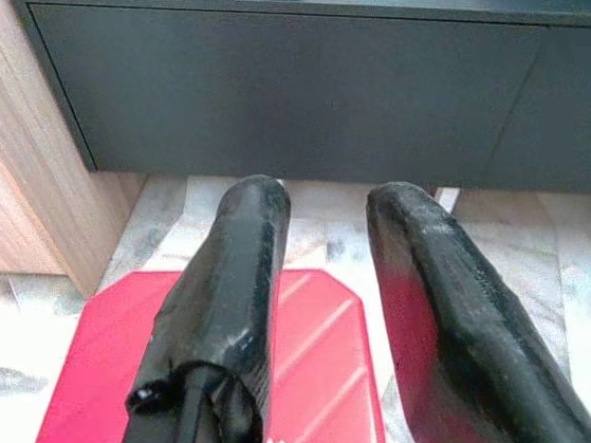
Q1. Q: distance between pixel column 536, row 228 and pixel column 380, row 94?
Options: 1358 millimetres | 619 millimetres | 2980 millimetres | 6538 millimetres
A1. 619 millimetres

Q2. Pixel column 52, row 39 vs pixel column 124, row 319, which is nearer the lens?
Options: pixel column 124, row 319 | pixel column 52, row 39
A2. pixel column 124, row 319

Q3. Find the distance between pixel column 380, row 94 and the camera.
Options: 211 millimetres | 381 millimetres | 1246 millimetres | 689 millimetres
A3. 689 millimetres

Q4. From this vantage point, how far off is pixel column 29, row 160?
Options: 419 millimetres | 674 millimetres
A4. 674 millimetres

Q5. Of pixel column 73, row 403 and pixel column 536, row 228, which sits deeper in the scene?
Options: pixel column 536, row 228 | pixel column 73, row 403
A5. pixel column 536, row 228

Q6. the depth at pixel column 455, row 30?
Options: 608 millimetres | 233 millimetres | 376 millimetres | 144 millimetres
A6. 608 millimetres

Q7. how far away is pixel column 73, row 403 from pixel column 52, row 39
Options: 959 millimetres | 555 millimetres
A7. 555 millimetres

